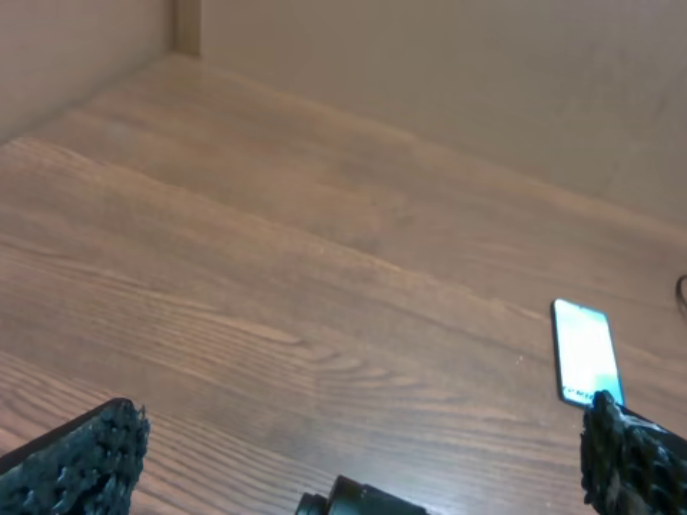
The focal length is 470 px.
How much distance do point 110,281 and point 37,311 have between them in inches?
2.73

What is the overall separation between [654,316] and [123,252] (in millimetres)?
703

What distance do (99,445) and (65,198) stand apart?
1.895 feet

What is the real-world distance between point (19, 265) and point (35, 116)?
11.52 inches

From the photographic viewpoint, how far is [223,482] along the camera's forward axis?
380 mm

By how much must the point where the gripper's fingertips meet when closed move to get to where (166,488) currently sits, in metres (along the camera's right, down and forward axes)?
(-0.142, 0.148, 0.274)

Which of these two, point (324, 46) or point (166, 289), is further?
point (324, 46)

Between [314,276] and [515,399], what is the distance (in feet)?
0.87

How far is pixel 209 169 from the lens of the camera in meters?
0.67

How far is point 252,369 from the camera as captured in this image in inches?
18.00

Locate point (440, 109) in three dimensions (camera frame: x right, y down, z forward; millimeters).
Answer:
(178, -271, 844)

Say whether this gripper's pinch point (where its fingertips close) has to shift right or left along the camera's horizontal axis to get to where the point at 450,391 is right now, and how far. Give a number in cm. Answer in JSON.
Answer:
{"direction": "right", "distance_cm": 10.8}

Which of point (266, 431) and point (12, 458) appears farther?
point (266, 431)

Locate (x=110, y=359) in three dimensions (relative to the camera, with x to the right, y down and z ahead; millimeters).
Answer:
(-213, 94, 436)

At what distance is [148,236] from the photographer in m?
0.56

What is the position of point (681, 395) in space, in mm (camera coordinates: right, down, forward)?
(413, 169, 541)

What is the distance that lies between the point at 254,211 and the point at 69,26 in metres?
0.39

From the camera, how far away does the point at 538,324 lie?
0.58 meters

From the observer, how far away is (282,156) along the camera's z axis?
734 millimetres

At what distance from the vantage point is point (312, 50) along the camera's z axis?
848 mm

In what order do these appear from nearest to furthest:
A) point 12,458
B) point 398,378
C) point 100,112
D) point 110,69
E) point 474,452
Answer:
point 12,458
point 474,452
point 398,378
point 100,112
point 110,69

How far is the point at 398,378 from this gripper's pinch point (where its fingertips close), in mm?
400

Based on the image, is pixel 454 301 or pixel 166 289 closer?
pixel 166 289

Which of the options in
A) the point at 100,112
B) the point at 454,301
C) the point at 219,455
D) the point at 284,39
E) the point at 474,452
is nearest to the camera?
the point at 219,455

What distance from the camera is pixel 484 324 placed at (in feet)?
1.84

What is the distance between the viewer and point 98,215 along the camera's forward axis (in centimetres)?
56.3

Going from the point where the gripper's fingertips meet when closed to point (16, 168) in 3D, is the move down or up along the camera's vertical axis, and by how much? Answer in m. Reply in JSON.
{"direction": "up", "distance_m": 0.145}
